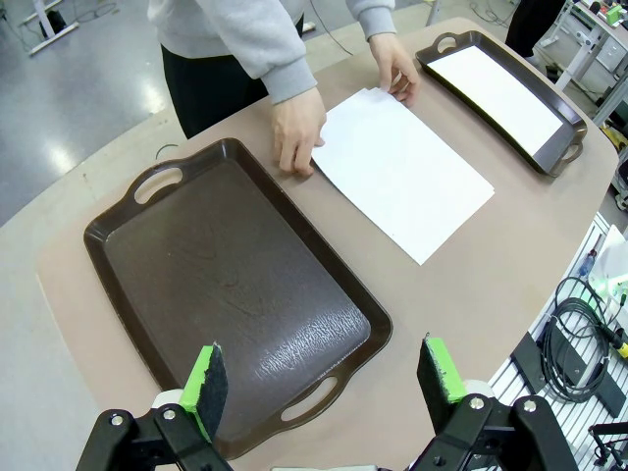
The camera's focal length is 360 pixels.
Query: what is distance between the surface at column 357, row 30 and the surface at column 522, row 303
Result: 225.2 centimeters
Query: Find which of the surface at column 453, row 454 and the surface at column 413, row 194 lies farther from the camera.
Result: the surface at column 413, row 194
Query: Hey, which is nearer the camera, the surface at column 357, row 30 or the surface at column 171, row 344?
Result: the surface at column 171, row 344
Query: how far away is the surface at column 327, row 328 from the camera in this shot
Result: 45.3 centimeters
Query: Taking 26 centimeters as the threshold, is the surface at column 522, row 303 beyond it from the camera? (Y/N)
Result: Y
Query: Based on this photo, what's the distance between the surface at column 413, row 194 and the surface at column 171, row 344?
Result: 42.4 centimeters
